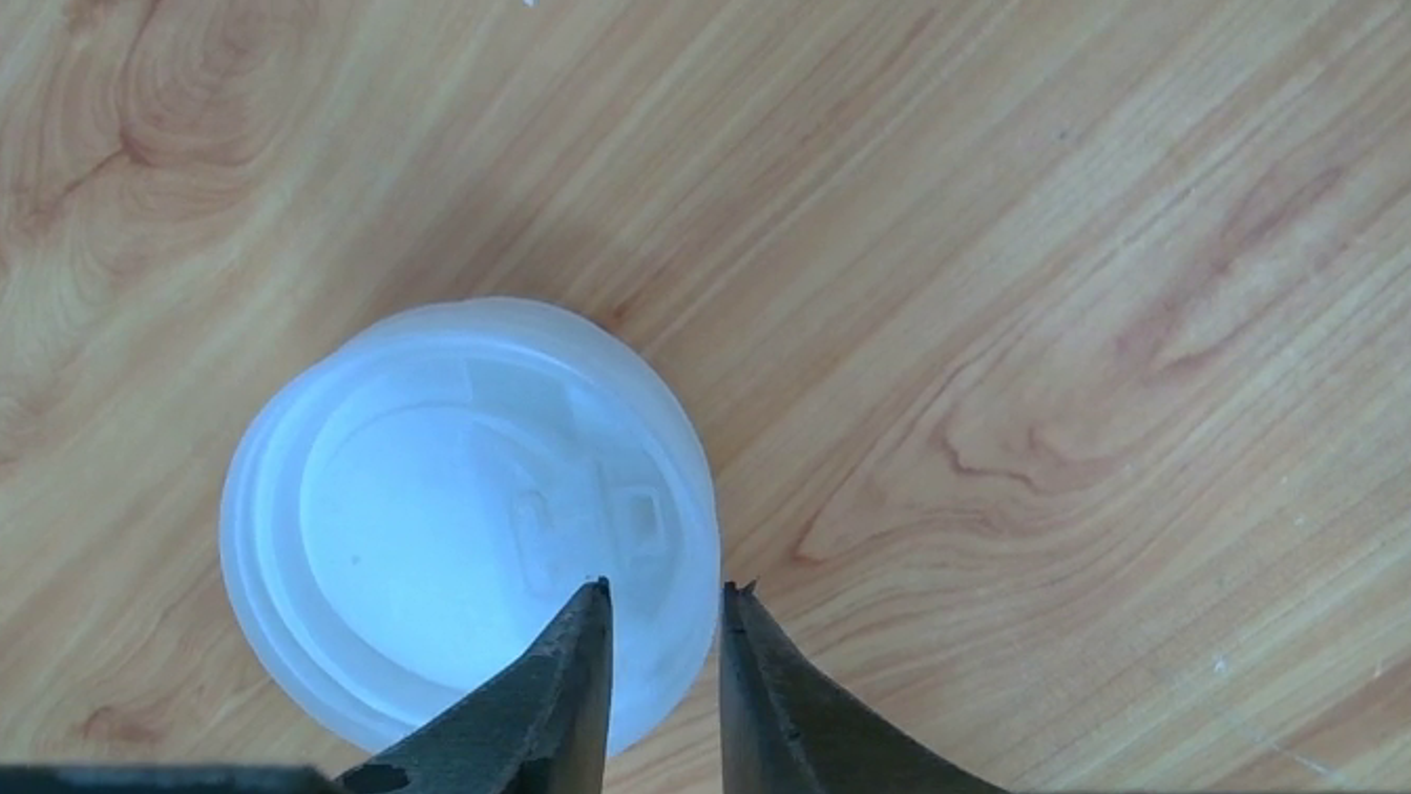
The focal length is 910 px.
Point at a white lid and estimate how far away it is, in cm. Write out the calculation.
Position in the image: (469, 471)
Edges: (221, 525), (714, 525)
Size in the image = 714 − 221 = 493 px
Real size ≈ 9.1 cm
Distance = focal length × real size ÷ size in the image = 910 × 9.1 ÷ 493 = 16.8 cm
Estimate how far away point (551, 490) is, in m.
0.161
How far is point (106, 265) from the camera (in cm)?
21.8
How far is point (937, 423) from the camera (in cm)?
19.4
